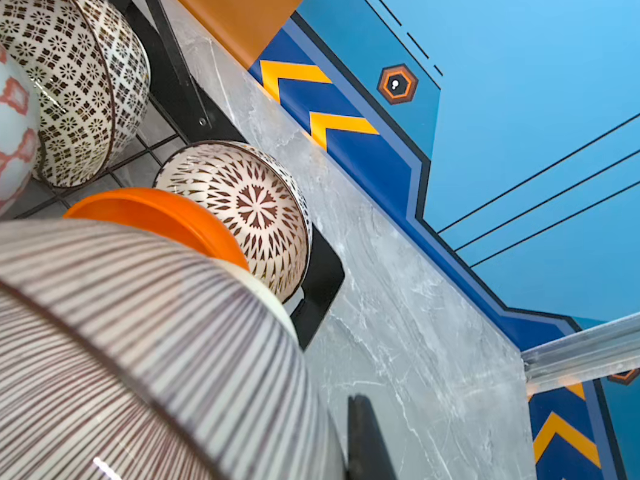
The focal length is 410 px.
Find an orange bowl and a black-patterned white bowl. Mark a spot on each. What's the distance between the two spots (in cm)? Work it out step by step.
Orange bowl: at (150, 209), depth ~ 19.1 cm
Black-patterned white bowl: at (235, 179), depth ~ 24.3 cm
Offset in the image plane ~ 3.0 cm
Depth offset = 24.3 - 19.1 = 5.2 cm
Distance = sqrt(offset in the image plane**2 + depth offset**2) = sqrt(3.0**2 + 5.2**2) = 6.0 cm
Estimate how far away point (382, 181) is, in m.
0.55
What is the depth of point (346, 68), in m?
0.48
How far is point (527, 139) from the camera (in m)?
0.47
